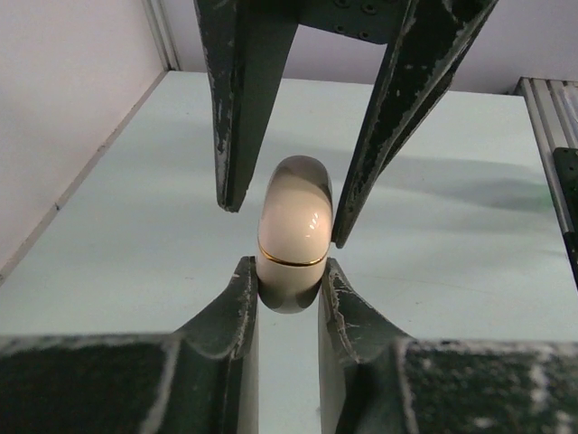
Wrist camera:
If I drew a straight line from the surface at (234,117) to the surface at (506,153), how long would it be (centimeters)?
=> 61
What depth does the camera see the surface at (256,102) at (centimeters)?
=> 13
Is it the case that the surface at (98,165) is closer to the camera than the surface at (234,117)? Write 1 for yes and 0 for no.
=> 0
How far off is the surface at (331,324) from whoever took this picture (centimeters)?
=> 9
What distance separates the surface at (7,222) from the camera (centimeters)?
=> 53
Report the point-to-point distance between the surface at (256,102) and the surface at (163,70). Use centimeters.
=> 82
Work out how far the surface at (7,222) is from the surface at (98,165). Use centimeters.
=> 16
